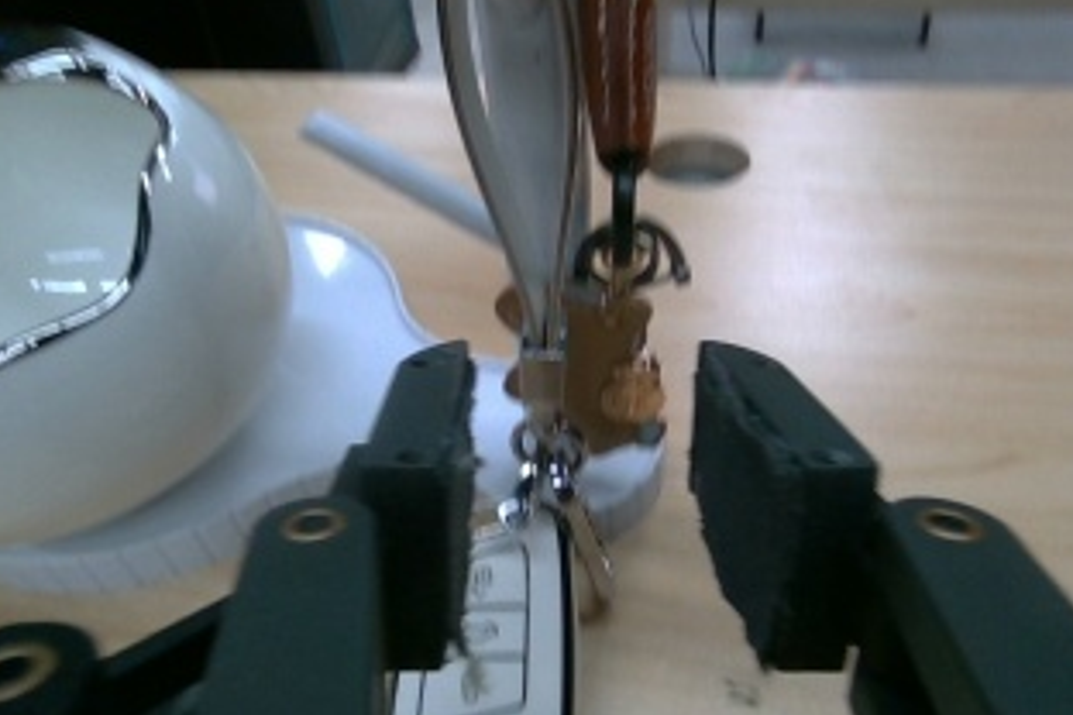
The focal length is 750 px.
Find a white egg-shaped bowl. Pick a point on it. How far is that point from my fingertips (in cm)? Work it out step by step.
Where the fingertips would meet: at (583, 407), depth ≈ 11.2 cm
White egg-shaped bowl: at (42, 249), depth ≈ 23.0 cm
Ahead = object depth - fingertip depth = 23.0 - 11.2 = 11.8 cm
Right of the fingertips ≈ -15.8 cm
Down from the fingertips ≈ -4.2 cm
Distance = sqrt(ahead^2 + right^2 + down^2) = sqrt(11.8^2 + (-15.8)^2 + (-4.2)^2) = 20.2 cm
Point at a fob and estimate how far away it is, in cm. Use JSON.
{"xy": [483, 713], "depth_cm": 15.2}
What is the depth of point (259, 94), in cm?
44.7
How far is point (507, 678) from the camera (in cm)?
15.4
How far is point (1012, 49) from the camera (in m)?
1.906
